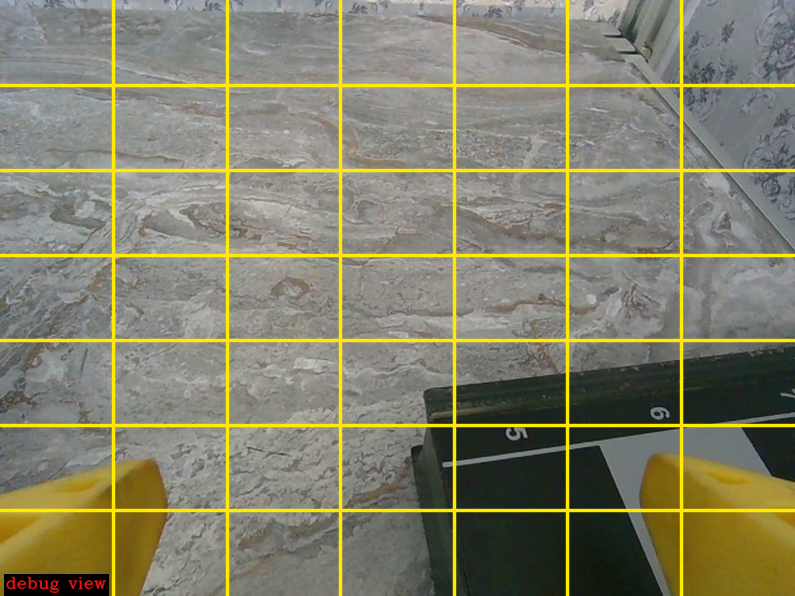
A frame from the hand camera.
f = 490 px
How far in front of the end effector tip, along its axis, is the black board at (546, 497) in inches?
0.4 inches
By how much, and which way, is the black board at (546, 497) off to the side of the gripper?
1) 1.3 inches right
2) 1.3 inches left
1) 1.3 inches right
